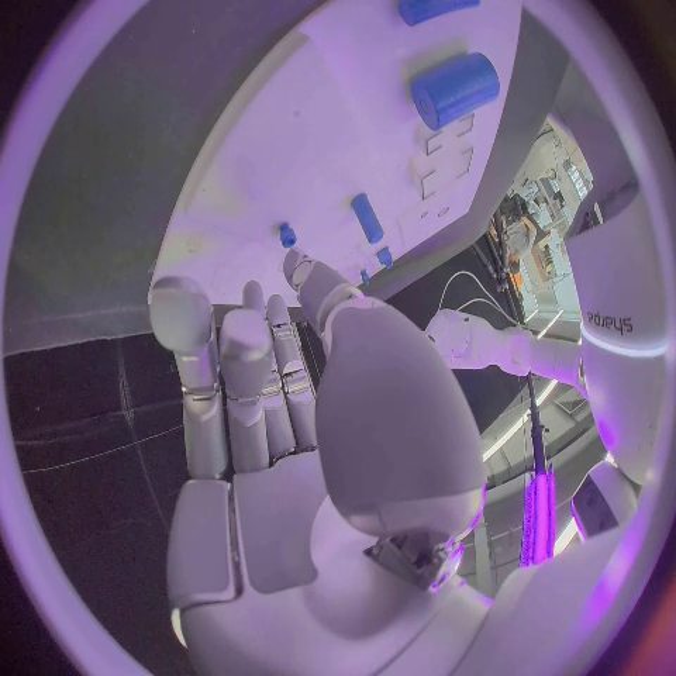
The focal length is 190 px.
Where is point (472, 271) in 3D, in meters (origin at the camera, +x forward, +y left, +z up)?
(0.653, -0.599, 0.224)

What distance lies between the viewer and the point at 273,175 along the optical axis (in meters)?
0.118

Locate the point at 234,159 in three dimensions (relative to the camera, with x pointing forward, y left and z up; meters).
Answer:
(0.092, 0.062, 0.091)

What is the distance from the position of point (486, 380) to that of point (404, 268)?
85.9 centimetres

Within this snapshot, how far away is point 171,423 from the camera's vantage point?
0.495 m

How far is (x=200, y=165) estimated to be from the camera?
83 mm

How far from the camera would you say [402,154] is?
0.140 meters

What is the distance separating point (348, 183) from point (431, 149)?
0.086m

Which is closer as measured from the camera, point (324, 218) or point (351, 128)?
point (351, 128)

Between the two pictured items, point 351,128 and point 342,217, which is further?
point 342,217

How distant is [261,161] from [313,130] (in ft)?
0.129

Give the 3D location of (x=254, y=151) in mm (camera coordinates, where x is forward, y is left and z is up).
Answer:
(95, 50, 96)

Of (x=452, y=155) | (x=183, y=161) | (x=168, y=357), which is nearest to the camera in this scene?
(x=183, y=161)

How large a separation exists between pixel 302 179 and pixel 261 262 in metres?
0.095

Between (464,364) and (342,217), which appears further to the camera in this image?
(464,364)

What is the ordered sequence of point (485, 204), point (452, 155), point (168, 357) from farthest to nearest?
point (168, 357)
point (485, 204)
point (452, 155)

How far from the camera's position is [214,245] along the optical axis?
14.5 cm

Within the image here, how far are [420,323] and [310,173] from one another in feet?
2.439

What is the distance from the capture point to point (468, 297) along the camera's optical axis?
2.184 ft

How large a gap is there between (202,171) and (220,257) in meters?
0.082

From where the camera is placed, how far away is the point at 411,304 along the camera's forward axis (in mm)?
764

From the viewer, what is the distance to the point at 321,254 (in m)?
0.246

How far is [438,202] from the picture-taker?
23.2 centimetres
